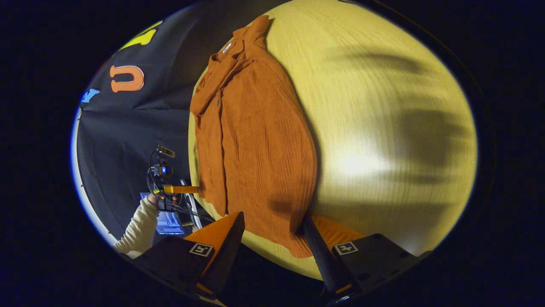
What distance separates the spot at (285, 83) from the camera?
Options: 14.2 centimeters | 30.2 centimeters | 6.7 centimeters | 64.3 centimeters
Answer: 14.2 centimeters
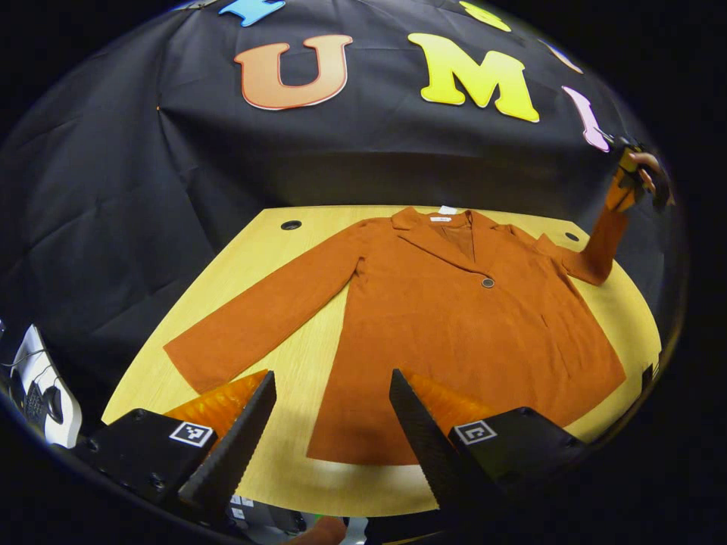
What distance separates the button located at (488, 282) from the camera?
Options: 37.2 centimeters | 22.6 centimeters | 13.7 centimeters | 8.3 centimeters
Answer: 37.2 centimeters
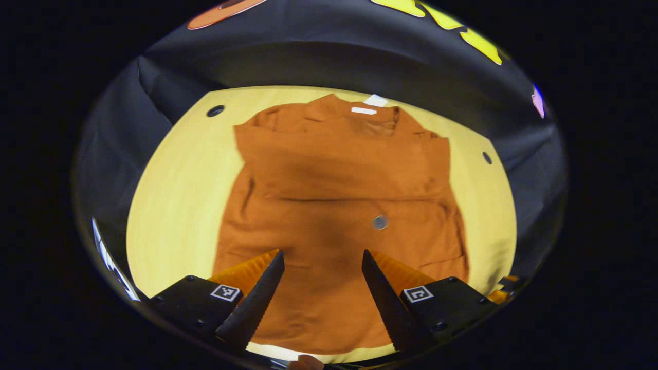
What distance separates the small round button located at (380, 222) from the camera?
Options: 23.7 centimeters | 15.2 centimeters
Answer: 23.7 centimeters
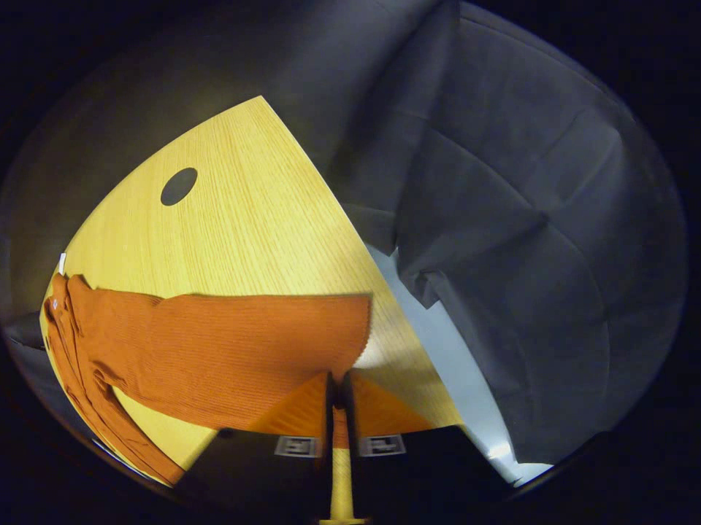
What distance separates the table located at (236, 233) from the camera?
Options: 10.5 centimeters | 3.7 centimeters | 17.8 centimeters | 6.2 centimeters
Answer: 17.8 centimeters
